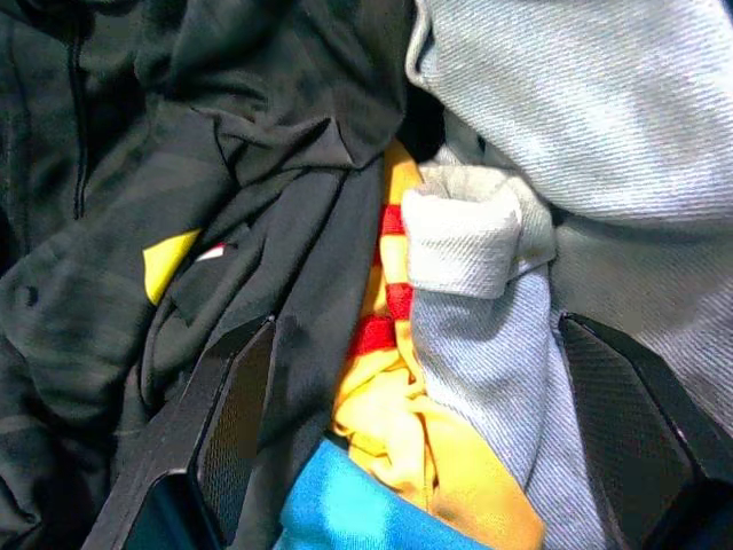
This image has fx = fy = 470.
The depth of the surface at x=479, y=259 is 9.7 centimeters.
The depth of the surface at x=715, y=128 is 7.1 centimeters.
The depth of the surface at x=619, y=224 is 9.2 centimeters.
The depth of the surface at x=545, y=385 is 10.6 centimeters.
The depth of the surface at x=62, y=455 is 14.4 centimeters.
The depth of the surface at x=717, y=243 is 8.9 centimeters.
